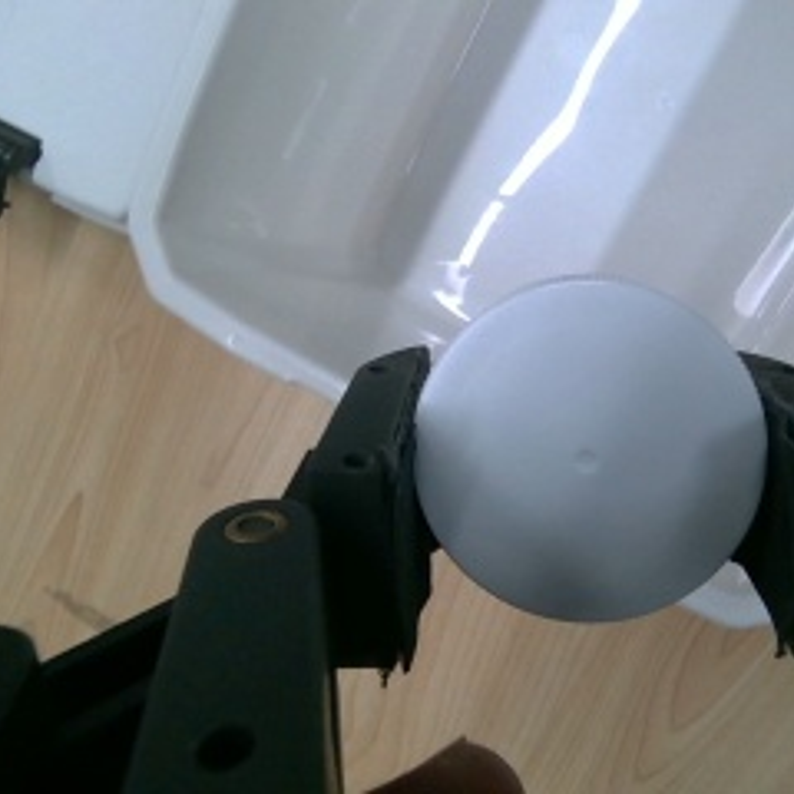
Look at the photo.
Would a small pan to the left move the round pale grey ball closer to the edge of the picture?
yes
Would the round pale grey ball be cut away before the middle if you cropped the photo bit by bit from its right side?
yes
